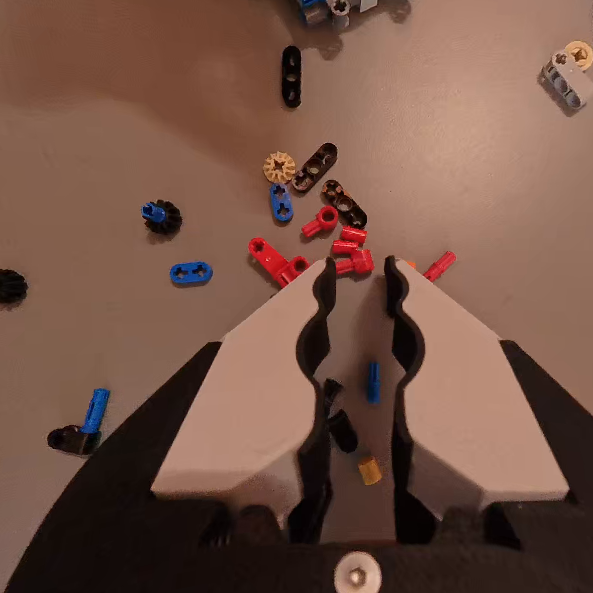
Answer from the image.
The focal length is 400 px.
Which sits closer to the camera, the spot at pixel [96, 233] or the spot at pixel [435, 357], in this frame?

the spot at pixel [435, 357]

